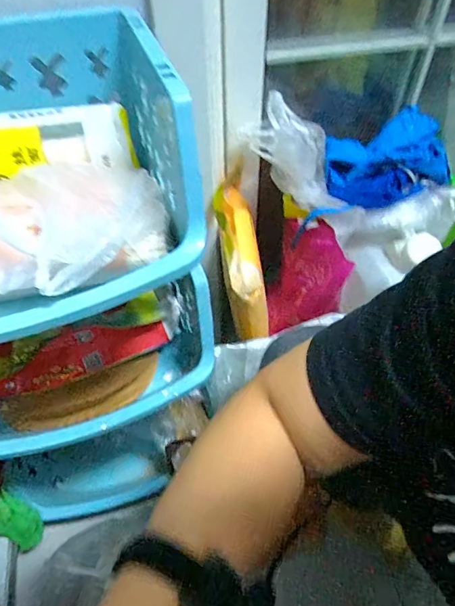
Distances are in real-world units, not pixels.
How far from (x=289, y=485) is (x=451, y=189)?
0.657 meters

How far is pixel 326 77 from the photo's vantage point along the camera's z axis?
708 mm

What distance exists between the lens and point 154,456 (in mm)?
817

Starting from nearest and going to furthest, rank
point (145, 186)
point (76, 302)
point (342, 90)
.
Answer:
1. point (76, 302)
2. point (145, 186)
3. point (342, 90)

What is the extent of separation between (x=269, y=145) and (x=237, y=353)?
1.099 feet

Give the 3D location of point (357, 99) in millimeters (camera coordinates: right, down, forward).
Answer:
(250, -392, 785)

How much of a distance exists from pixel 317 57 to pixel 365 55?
7.5 cm

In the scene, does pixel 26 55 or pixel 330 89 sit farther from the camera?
pixel 330 89

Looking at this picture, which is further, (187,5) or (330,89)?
(330,89)

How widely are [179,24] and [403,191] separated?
437 millimetres

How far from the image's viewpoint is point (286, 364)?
33.6 centimetres

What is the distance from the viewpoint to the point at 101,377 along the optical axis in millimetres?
609

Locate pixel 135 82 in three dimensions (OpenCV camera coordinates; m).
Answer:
(-0.106, -0.254, 0.478)

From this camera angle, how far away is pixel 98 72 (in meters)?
0.469

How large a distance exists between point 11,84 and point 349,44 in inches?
19.00

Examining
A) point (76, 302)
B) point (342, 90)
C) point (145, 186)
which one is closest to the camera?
point (76, 302)

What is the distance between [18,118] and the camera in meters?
0.447

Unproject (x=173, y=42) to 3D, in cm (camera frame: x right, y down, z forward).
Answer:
(-8.1, -39.5, 62.6)

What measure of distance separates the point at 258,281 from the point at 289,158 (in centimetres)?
20.1

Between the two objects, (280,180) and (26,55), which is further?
(280,180)

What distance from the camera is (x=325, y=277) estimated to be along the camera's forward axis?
28.68 inches

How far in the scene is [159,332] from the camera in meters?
0.612

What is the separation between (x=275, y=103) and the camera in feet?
1.905
